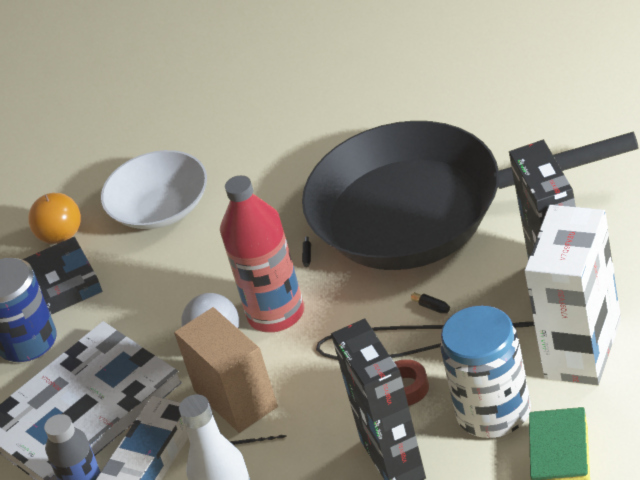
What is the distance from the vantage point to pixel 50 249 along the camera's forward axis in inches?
108.70

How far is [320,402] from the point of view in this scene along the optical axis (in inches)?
99.42

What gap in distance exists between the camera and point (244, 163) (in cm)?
284.8

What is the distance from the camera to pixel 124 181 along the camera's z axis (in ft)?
9.31

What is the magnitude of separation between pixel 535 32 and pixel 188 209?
1.730ft

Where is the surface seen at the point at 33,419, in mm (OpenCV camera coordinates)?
(-327, 205, 2565)

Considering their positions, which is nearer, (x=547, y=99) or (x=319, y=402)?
(x=319, y=402)

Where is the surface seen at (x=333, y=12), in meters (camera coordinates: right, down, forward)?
(0.018, -0.308, 3.037)

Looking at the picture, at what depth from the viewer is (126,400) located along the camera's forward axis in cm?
255.8

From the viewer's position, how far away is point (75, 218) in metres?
2.78

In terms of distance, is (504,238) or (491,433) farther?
(504,238)

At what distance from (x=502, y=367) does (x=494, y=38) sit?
0.69 meters

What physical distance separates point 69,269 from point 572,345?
2.149 feet

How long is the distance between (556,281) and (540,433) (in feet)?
0.54

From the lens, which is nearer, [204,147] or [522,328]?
[522,328]

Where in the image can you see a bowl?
(154, 189)

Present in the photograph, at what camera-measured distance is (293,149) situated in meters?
2.85

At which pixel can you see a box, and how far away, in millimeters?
[226,369], 2451 millimeters

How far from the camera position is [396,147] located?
2783 millimetres
